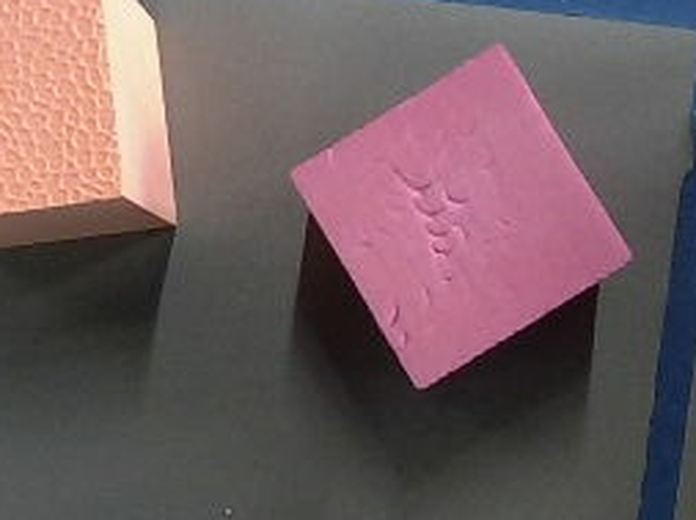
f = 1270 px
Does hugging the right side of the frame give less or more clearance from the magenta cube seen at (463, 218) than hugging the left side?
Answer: less
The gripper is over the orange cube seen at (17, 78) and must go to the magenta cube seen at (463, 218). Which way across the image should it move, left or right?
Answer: right
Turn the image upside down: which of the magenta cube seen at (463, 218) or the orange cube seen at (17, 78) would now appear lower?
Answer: the orange cube
